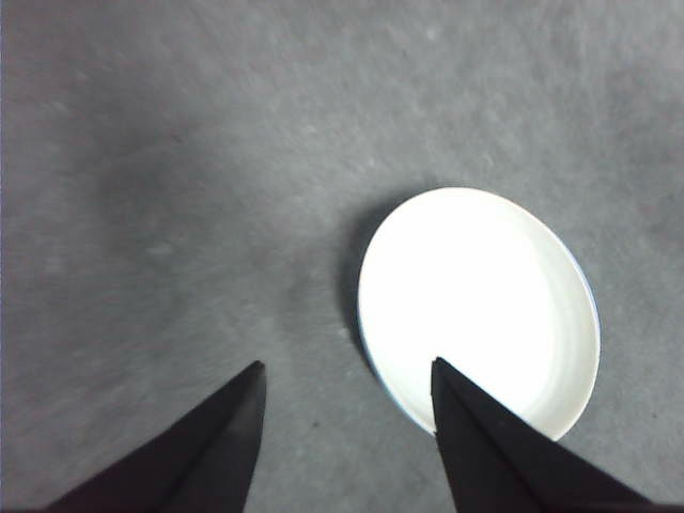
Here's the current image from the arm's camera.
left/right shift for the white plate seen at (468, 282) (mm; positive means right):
97
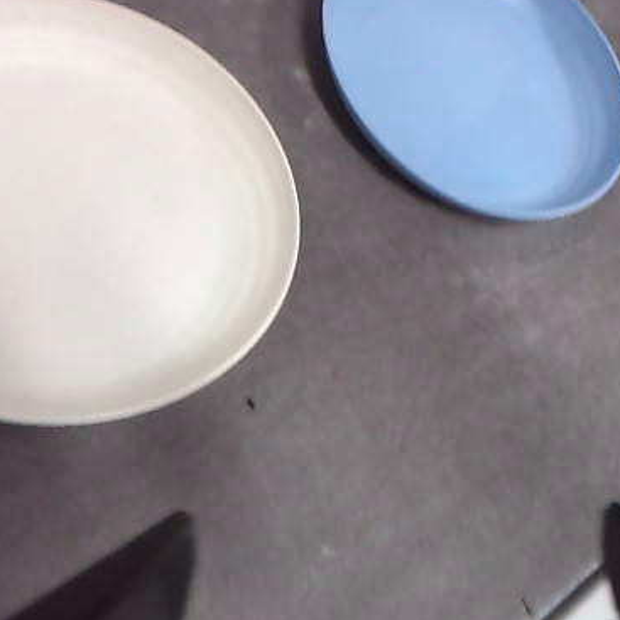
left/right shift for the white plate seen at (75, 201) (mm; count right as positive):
-146
